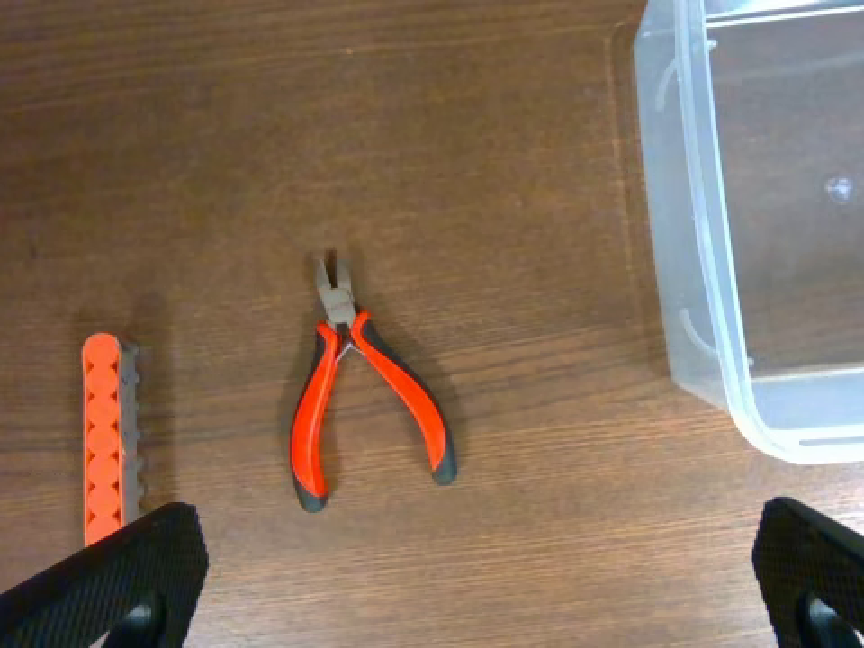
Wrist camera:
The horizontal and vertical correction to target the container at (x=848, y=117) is 165 millimetres to the right and 41 millimetres up.
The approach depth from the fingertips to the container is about 206 millimetres.
